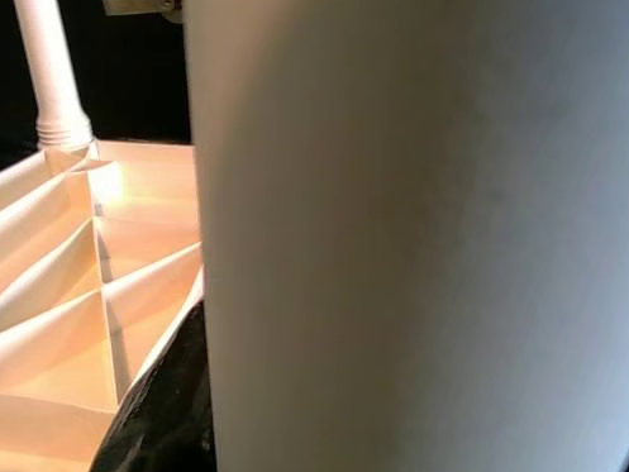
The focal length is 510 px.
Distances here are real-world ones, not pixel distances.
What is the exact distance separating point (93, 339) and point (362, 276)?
10.88 inches

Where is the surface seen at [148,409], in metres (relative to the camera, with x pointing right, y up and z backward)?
(-0.021, -0.022, -0.064)

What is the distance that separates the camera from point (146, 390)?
0.218ft

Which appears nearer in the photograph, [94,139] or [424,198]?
[424,198]

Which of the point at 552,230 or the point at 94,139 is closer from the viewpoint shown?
the point at 552,230

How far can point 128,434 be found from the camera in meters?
0.062

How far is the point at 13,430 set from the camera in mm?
233

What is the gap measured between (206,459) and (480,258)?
0.041 m

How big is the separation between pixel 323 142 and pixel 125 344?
272 mm

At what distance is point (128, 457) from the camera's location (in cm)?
6.0

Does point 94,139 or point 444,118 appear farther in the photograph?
point 94,139

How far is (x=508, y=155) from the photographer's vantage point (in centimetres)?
4.6

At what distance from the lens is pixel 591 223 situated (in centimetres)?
4.9

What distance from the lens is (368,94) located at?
4.5 centimetres

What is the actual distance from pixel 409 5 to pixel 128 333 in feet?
0.952

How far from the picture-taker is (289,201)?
5.1cm

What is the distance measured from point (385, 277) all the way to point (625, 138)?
25 millimetres

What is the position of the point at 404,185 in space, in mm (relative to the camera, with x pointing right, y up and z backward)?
(8, 5, -47)

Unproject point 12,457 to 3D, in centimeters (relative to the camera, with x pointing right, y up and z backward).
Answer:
(-13.6, -9.9, -22.5)

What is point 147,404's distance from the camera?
0.065m
